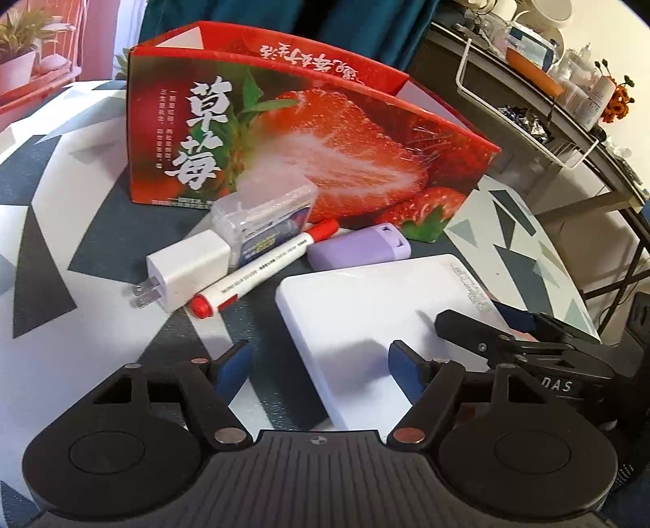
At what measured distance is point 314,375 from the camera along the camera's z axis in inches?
5.76

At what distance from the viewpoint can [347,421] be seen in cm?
13.2

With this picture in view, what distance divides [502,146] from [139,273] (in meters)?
1.26

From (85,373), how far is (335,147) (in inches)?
8.67

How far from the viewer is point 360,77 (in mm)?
352

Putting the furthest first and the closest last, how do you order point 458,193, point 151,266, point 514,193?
point 514,193, point 458,193, point 151,266

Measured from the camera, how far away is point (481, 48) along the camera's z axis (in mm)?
439

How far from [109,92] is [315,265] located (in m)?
0.44

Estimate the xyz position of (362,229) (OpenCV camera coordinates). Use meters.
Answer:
(0.034, -0.037, 0.252)

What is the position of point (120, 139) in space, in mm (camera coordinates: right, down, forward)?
(-223, -149, 255)

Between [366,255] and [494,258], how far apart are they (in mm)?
230

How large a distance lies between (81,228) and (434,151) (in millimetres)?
288

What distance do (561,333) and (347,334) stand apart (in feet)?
0.57

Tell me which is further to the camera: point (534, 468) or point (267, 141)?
point (267, 141)

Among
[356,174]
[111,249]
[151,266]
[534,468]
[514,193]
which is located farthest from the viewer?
[514,193]

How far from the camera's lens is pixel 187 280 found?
158 mm

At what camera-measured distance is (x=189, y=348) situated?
15.9 cm

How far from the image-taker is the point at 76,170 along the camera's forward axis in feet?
0.69

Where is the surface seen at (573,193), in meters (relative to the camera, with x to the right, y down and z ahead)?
(1.028, -0.324, 0.875)

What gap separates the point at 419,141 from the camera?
0.21 metres

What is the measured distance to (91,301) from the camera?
150mm

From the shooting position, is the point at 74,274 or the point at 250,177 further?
the point at 250,177
